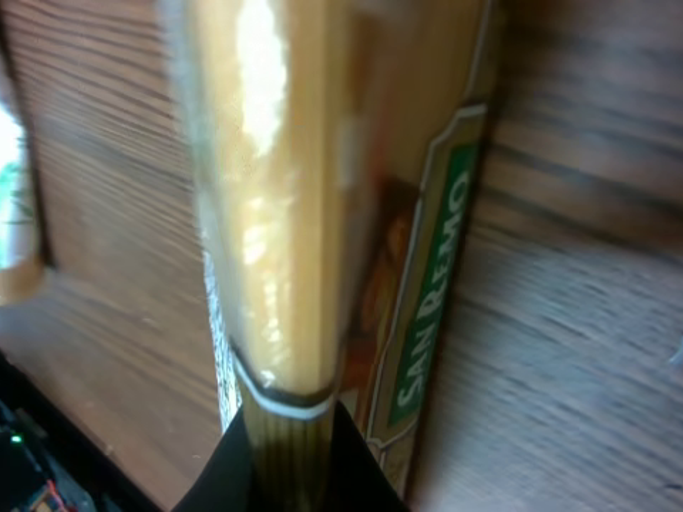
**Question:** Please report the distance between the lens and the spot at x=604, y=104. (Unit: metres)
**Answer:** 0.087 m

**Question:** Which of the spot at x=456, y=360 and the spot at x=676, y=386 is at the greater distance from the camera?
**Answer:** the spot at x=456, y=360

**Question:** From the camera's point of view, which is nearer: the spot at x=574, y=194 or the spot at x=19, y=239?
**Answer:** the spot at x=574, y=194

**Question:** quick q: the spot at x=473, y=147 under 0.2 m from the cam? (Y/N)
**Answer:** Y

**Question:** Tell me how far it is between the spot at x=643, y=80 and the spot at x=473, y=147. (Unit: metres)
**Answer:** 0.030 m

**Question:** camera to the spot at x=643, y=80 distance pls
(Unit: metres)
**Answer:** 0.083 m

